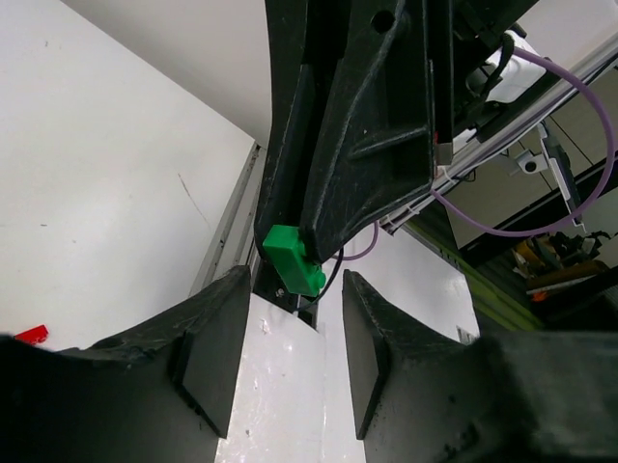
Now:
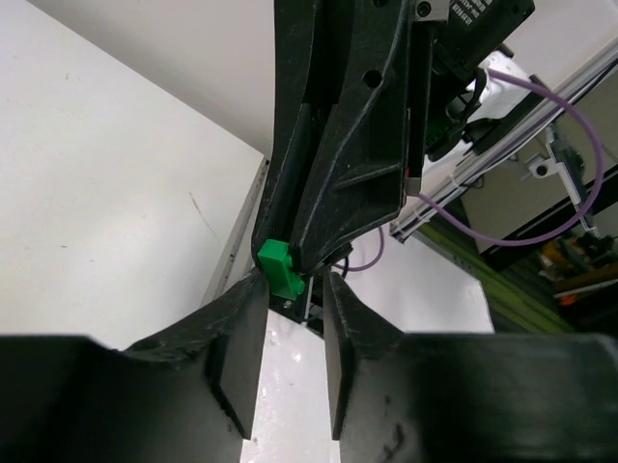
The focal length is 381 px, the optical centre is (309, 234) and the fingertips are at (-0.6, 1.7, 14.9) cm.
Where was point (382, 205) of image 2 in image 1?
[411, 178]
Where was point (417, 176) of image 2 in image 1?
[448, 140]
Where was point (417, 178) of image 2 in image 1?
[448, 144]
